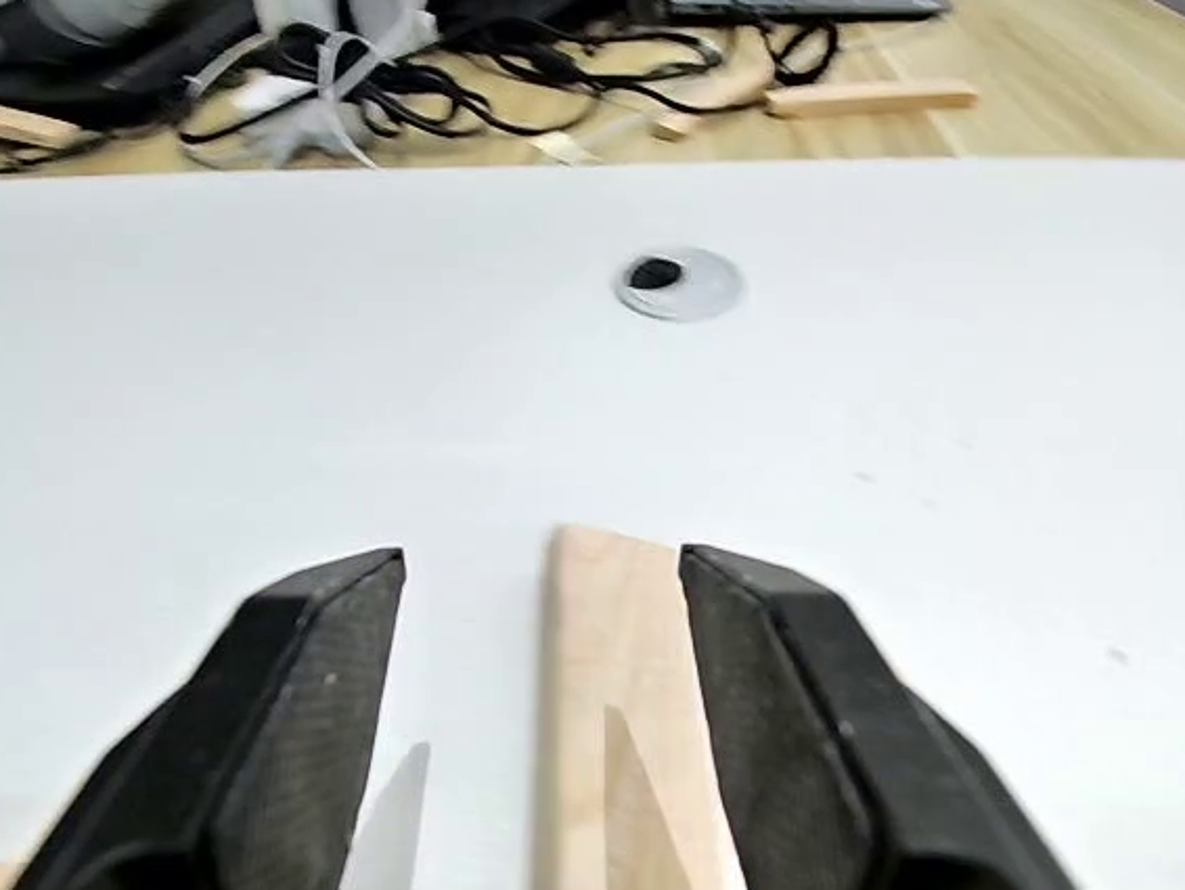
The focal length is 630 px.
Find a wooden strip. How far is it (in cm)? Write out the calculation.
Position in the image: (874, 97)
Endpoints: (769, 104), (973, 91)
Size in the image = √((973 - 769)² + (104 - 91)²) = 204 px
Actual size ≈ 13.9 cm
Distance from the camera = focal length × actual size / size in the image = 630 × 13.9 / 204 = 42.9 cm
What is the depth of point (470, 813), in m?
0.16
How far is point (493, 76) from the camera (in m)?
0.49
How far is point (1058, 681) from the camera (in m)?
0.17
